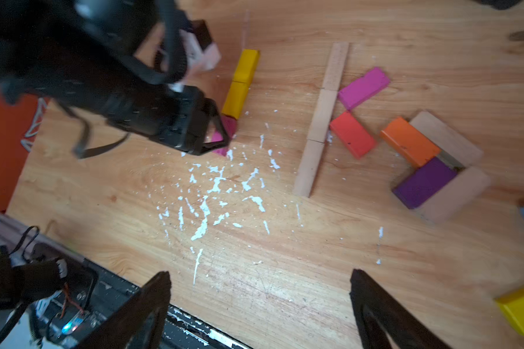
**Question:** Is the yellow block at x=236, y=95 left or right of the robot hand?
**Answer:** Left.

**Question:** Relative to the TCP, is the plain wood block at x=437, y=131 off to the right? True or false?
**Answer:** True.

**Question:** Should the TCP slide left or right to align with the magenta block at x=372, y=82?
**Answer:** Right.

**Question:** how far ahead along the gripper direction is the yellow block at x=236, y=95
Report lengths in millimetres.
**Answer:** Approx. 293 millimetres.

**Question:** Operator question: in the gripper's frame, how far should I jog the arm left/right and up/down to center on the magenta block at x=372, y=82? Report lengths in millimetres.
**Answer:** Right 153 millimetres, then up 68 millimetres.

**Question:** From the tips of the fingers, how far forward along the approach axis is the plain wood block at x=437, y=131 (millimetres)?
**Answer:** Approx. 174 millimetres.

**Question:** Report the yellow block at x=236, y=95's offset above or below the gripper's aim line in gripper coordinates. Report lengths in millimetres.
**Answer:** Up 44 millimetres.

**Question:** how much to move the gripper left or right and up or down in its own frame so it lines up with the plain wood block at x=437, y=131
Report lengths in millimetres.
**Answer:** Right 214 millimetres, then up 21 millimetres.

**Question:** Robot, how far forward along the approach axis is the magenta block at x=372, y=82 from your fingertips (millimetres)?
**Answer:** Approx. 235 millimetres.

